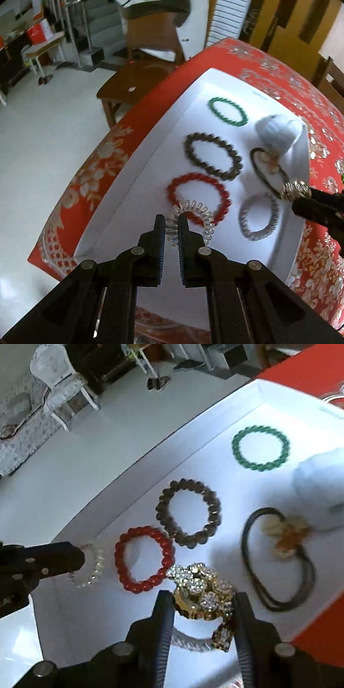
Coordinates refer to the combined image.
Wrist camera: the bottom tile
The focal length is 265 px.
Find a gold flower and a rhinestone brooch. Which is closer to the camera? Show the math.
Gold flower: at (292, 535), depth: about 18.5 cm
Rhinestone brooch: at (203, 597), depth: about 12.1 cm
Comparison: 12.1 < 18.5
Closer: rhinestone brooch
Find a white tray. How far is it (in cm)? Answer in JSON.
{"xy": [302, 395], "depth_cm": 22.0}
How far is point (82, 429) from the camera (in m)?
2.413
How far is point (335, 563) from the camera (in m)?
0.167
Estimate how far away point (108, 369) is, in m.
2.669
